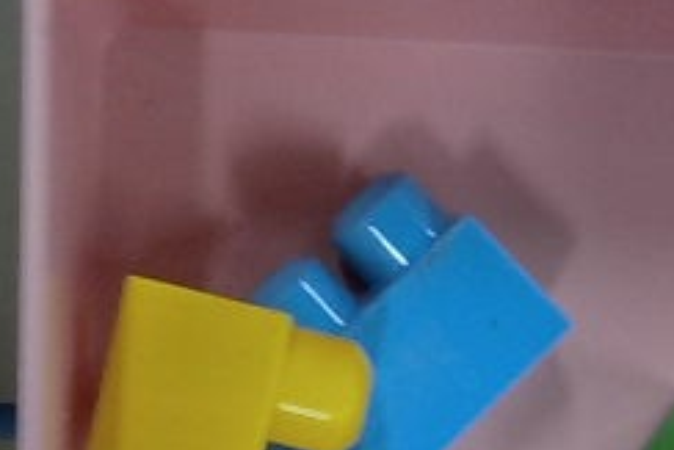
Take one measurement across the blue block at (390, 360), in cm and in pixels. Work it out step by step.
Actual span ≈ 5.7 cm
Edges: (298, 263), (460, 433)
Span in pixels = √((460 - 298)² + (433 - 263)²) = 235 px
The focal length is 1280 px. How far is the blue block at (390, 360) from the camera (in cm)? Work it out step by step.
Distance = focal length × actual span / span in pixels = 1280 × 5.7 / 235 = 31.0 cm
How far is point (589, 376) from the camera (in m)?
0.348
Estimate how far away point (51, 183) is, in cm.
24.0
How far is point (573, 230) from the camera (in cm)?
34.7
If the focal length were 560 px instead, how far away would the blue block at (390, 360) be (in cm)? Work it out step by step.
Distance = focal length × actual span / span in pixels = 560 × 5.7 / 235 = 13.6 cm
